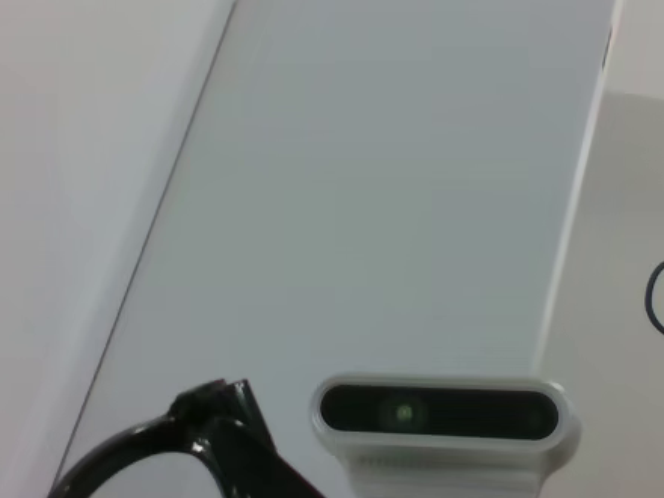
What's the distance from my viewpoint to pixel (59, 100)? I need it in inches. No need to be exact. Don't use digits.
Twenty-nine inches
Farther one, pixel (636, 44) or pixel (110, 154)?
Pixel (636, 44)
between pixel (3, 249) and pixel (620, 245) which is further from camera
Pixel (620, 245)
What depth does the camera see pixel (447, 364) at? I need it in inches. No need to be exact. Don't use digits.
Thirty-three inches
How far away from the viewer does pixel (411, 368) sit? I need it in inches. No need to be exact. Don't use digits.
Thirty-three inches
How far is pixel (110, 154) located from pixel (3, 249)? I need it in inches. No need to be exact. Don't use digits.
Six inches
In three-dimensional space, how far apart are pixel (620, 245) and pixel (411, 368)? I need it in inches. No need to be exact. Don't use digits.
Forty-seven inches
